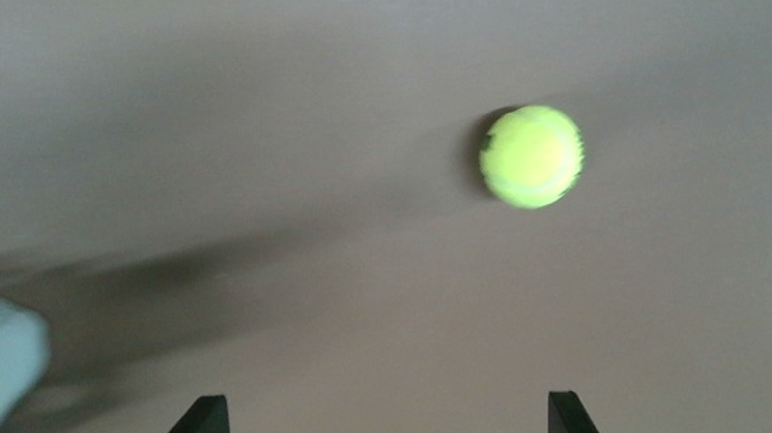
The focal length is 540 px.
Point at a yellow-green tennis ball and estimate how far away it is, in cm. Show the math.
Position in the image: (532, 147)
Endpoints: (480, 157), (583, 157)
Size in pixels = 583 − 480 = 103 px
Physical size ≈ 6.5 cm
Depth = focal length × physical size / size in pixels = 540 × 6.5 / 103 = 34.1 cm
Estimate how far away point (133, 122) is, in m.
0.337
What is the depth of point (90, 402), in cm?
40.4
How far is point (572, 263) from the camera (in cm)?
43.8
